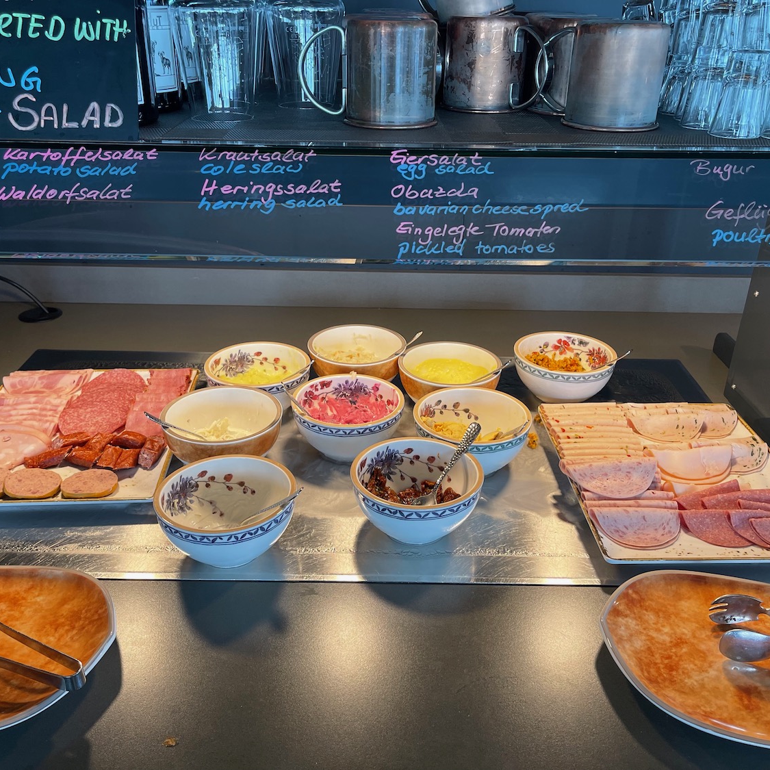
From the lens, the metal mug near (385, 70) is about nine hundred twenty-nine millimetres away.
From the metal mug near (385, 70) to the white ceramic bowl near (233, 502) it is four hundred fifty millimetres.
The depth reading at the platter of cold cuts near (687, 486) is one thousand ninety millimetres.
